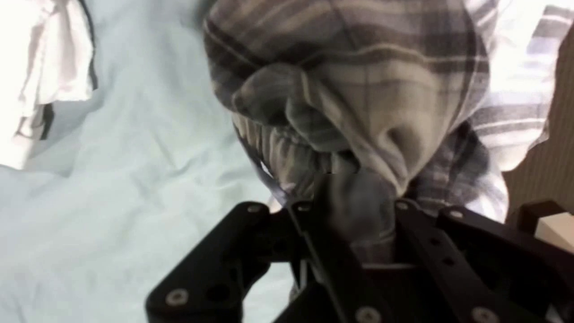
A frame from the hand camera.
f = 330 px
[request] More than 100 cm between the camera and the spot at pixel (125, 243)? Yes or no?
[reply] no
[request] delta depth the spot at pixel (51, 290) vs the spot at pixel (131, 39)?
[reply] The spot at pixel (51, 290) is farther by 17.4 cm.
[request] What depth would a depth sensor at the camera report for the spot at pixel (60, 30)?
[reply] Around 26.8 cm.
[request] What's the range from the camera to the spot at pixel (137, 62)?
[reply] Maybe 32.3 cm.
